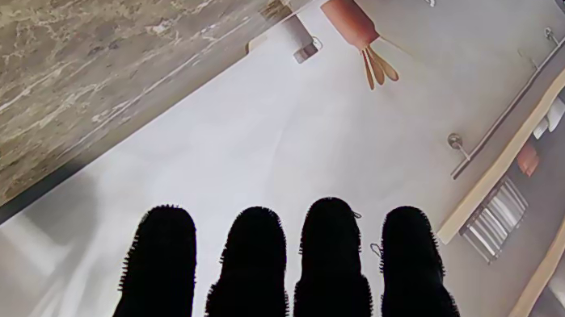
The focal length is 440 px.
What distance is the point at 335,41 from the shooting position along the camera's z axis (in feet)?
2.48

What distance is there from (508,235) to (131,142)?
649 mm

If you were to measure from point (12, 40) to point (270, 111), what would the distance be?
459mm

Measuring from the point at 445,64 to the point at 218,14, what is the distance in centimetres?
53.7

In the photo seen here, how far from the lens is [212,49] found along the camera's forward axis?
0.52 metres

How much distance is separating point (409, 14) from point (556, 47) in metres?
0.43

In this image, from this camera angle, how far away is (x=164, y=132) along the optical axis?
62.8 cm

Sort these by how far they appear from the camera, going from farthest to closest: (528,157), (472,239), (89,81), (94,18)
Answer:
1. (528,157)
2. (472,239)
3. (89,81)
4. (94,18)

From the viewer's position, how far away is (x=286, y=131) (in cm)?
68.9

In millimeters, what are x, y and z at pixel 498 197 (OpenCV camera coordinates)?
(402, 71, 776)

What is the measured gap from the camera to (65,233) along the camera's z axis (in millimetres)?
551

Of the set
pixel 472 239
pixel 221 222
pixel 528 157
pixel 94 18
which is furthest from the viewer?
pixel 528 157

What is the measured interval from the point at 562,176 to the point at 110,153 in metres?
0.85

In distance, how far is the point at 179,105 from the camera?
2.112ft

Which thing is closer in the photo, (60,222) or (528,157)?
(60,222)

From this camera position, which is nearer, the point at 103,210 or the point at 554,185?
the point at 103,210

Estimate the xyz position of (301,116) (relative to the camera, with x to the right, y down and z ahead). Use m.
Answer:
(0.033, -0.065, 0.703)

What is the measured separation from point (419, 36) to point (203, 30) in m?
0.51

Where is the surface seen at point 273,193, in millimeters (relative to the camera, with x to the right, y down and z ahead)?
(-11, 53, 655)

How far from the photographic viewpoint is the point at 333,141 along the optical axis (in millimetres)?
709

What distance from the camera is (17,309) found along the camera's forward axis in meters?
0.52

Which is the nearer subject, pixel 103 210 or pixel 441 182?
pixel 103 210

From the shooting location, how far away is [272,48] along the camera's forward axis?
71.4 centimetres
